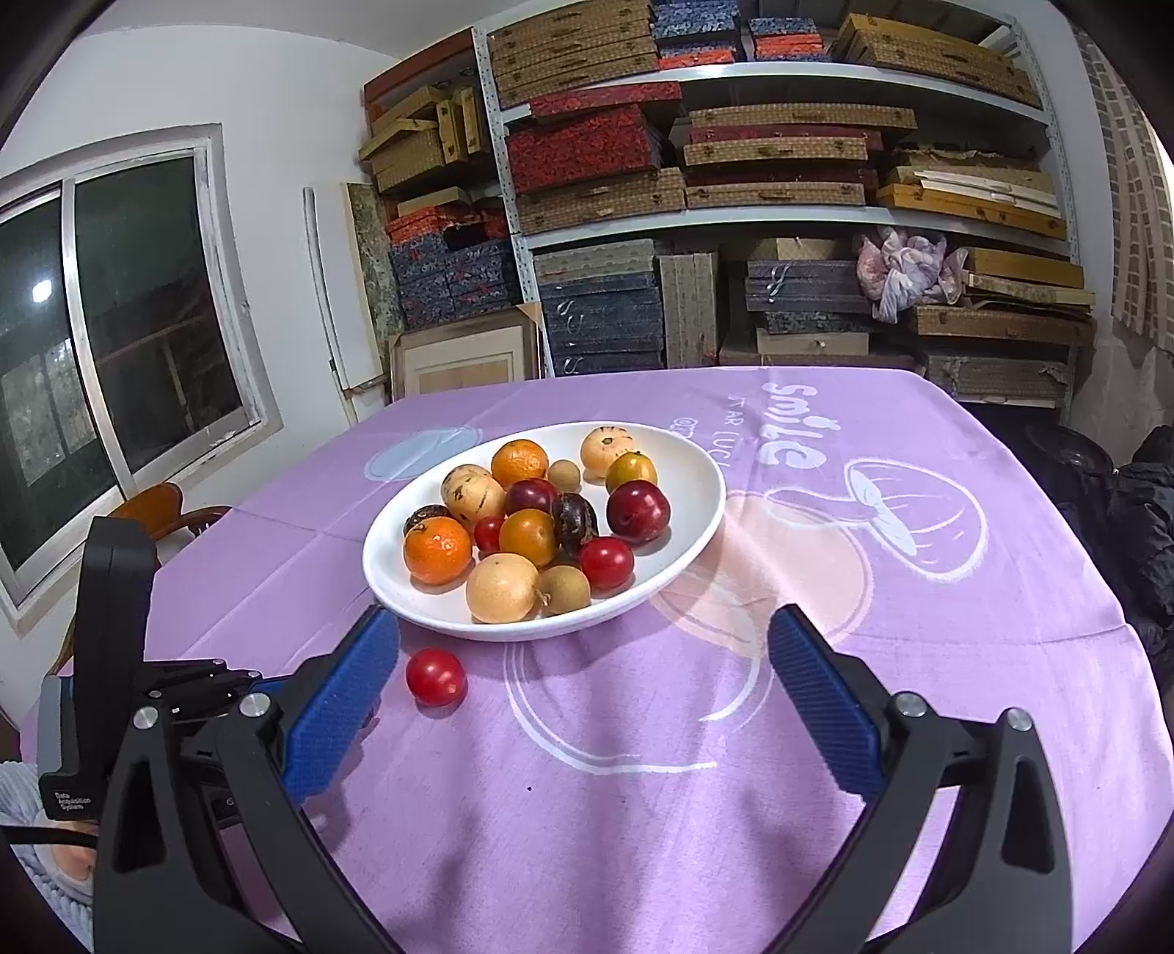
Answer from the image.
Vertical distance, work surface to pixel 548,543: 32 mm
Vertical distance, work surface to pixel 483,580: 38 mm
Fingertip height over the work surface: 93 mm
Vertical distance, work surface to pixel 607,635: 0 mm
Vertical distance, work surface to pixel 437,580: 20 mm
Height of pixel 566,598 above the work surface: 28 mm
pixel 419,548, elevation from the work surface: 42 mm
